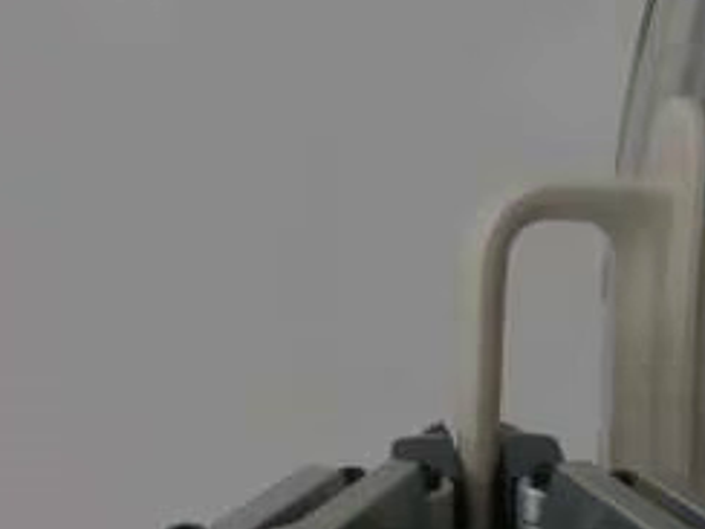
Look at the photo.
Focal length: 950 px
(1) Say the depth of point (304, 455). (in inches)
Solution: 20.9 in
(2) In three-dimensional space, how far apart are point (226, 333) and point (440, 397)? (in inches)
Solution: 4.8 in
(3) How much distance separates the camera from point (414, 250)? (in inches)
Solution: 20.9 in
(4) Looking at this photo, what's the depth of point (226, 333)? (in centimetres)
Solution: 53.3 cm
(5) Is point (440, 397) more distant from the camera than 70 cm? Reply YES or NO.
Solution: NO
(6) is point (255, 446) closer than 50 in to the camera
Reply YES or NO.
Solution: YES
